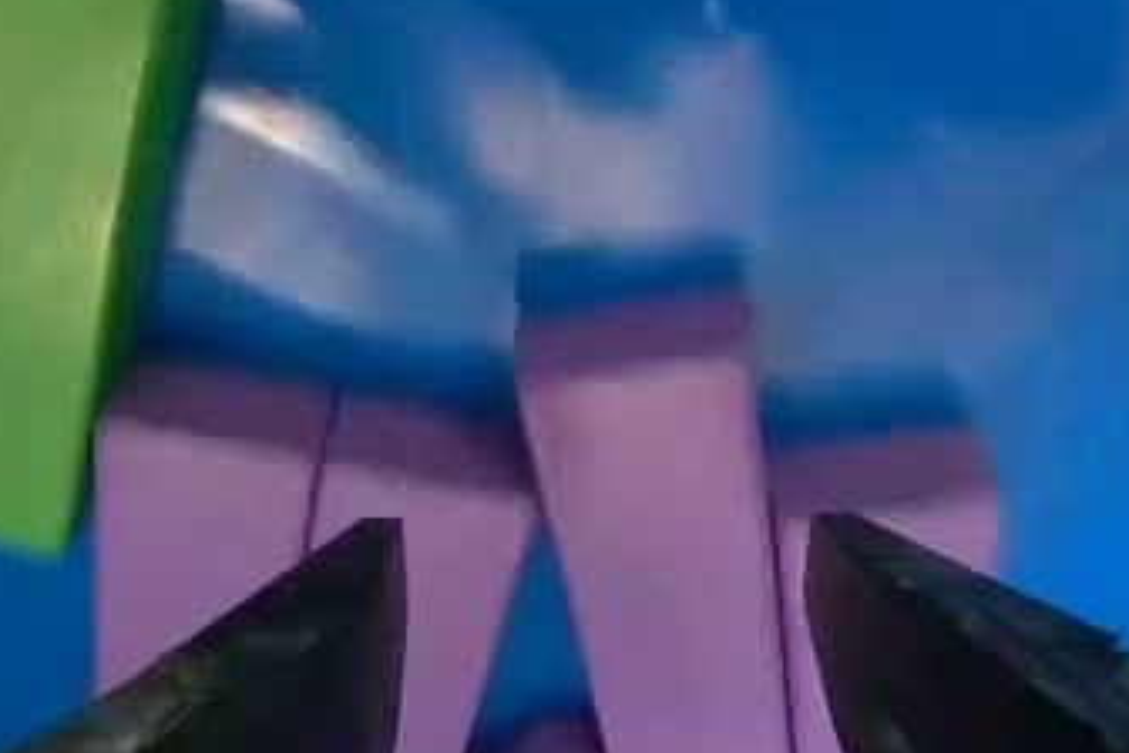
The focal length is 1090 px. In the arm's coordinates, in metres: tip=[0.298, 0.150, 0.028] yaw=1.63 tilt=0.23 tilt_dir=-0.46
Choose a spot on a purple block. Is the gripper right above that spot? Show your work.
Purple block: at (636, 374)
Spot straight below the gripper: (630, 445)
Offset right in the picture ≈ 0.001 m
Offset up in the picture ≈ 0.010 m
Picture right, in the arm's axes = (cos(yaw), sin(yaw)) = (cos(1.63), sin(1.63)) = (-0.059, 0.998)
Picture up, in the arm's axes = (-sin(yaw), cos(yaw)) = (-0.998, -0.059)
Move = offset right * picture right + offset up * picture up = 0.001 * (-0.059, 0.998) + 0.010 * (-0.998, -0.059) = (-0.010, 0.000) m
Target = tip + move = (0.298, 0.150) + (-0.010, 0.000) = (0.288, 0.150) m
Distance to move = sqrt((-0.010)^2 + 0.000^2) = 0.010 m
Lined up (within 0.02 m)? 0.010 < 0.02, so yes
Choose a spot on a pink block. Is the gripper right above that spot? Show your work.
Pink block: at (912, 482)
Spot straight below the gripper: (630, 445)
Offset right in the picture ≈ 0.035 m
Offset up in the picture ≈ -0.006 m
Picture right, in the arm's axes = (cos(yaw), sin(yaw)) = (cos(1.63), sin(1.63)) = (-0.059, 0.998)
Picture up, in the arm's axes = (-sin(yaw), cos(yaw)) = (-0.998, -0.059)
Move = offset right * picture right + offset up * picture up = 0.035 * (-0.059, 0.998) + (-0.006) * (-0.998, -0.059) = (0.004, 0.035) m
Target = tip + move = (0.298, 0.150) + (0.004, 0.035) = (0.302, 0.185) m
Distance to move = sqrt(0.004^2 + 0.035^2) = 0.035 m
Lined up (within 0.02 m)? 0.035 >= 0.02, so no
